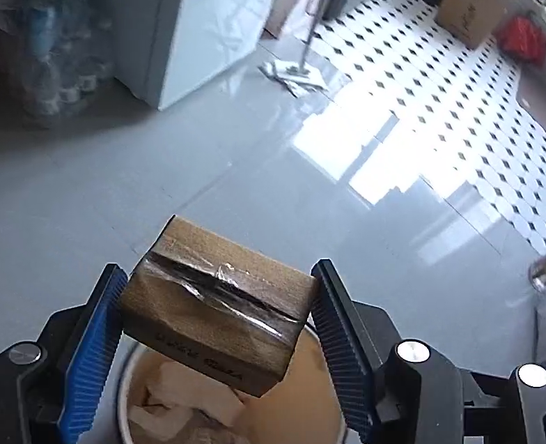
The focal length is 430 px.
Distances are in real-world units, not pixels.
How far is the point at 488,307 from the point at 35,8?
1390 mm

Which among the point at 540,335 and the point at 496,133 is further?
the point at 496,133

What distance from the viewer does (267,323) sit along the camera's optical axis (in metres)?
0.10

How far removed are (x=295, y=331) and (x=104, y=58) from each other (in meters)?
1.02

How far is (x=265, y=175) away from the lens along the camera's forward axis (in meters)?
1.09

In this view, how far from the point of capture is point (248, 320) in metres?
0.10

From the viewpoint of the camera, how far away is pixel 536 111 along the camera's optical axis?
196.2 centimetres

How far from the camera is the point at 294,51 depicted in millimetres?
1377

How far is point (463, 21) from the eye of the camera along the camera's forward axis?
76.80 inches

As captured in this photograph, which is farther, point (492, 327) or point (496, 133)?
point (496, 133)

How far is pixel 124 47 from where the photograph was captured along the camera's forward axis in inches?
36.96

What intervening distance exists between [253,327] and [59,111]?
0.99 metres

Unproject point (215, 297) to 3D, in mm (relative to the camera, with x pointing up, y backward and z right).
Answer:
(-19, -106, -14)

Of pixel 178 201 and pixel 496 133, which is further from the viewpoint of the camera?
pixel 496 133

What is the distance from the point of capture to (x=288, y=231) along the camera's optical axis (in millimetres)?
1039

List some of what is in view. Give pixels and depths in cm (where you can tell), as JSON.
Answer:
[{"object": "bin", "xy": [230, 442]}, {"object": "taped cardboard box", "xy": [216, 317], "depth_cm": 10.3}]

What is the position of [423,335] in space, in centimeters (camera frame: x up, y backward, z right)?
(-29.8, -103.3, 39.1)

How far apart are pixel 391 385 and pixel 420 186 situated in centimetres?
130.3
